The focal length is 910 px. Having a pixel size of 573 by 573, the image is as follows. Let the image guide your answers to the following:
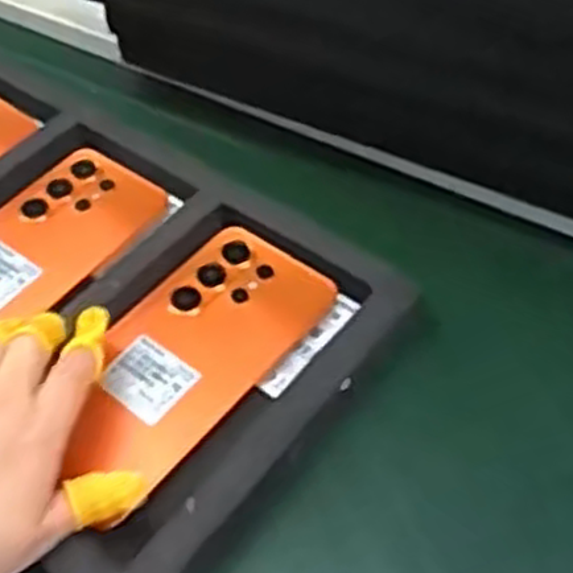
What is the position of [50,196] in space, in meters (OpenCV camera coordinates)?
(-0.138, -0.053, 0.518)

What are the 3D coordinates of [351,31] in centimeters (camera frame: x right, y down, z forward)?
(3.5, -13.5, 47.4)

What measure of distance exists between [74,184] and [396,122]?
0.19 metres

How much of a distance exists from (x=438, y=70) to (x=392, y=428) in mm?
180

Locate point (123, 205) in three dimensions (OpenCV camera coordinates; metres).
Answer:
(-0.095, -0.047, 0.518)

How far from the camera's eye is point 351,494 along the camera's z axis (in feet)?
1.44

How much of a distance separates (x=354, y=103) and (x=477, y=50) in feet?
0.31

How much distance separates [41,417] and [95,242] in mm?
147

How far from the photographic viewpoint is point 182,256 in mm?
486

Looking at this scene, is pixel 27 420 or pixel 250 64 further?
pixel 250 64

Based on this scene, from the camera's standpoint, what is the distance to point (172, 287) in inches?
18.66

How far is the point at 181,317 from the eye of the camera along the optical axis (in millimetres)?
463

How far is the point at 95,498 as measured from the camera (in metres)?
0.38

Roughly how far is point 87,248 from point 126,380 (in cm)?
9.3

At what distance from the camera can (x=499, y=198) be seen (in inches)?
20.23

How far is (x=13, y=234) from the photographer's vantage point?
50.4 cm

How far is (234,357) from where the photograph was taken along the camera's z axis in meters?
0.45

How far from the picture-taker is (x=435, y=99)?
0.48 meters

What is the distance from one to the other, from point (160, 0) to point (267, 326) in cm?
20.5
